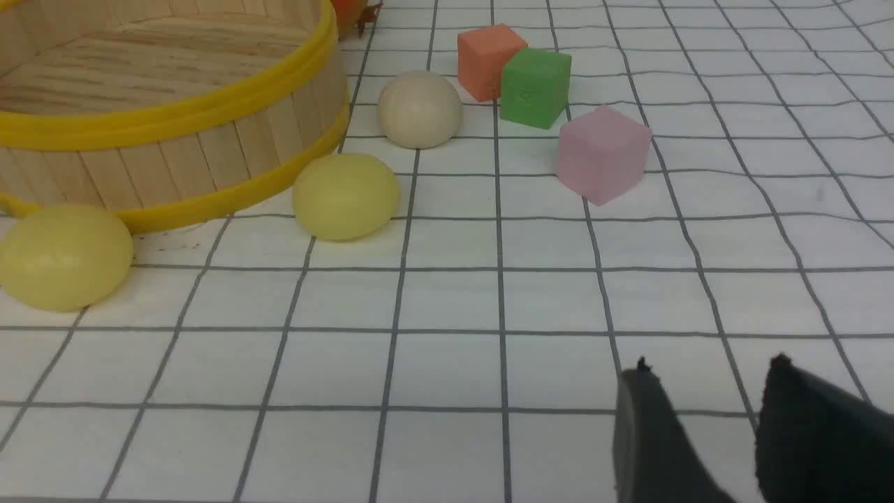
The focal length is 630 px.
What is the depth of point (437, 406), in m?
0.257
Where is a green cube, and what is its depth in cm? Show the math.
Pixel: (535, 82)
Endpoints: (529, 125), (540, 50)
Apparent span = √((540 - 529)² + (125 - 50)²) = 76 px
Actual span ≈ 4.5 cm
Depth = focal length · actual span / apparent span = 630 · 4.5 / 76 = 37.3 cm
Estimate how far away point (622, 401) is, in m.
0.101
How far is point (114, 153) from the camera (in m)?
0.298
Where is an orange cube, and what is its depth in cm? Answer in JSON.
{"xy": [489, 44], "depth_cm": 40.1}
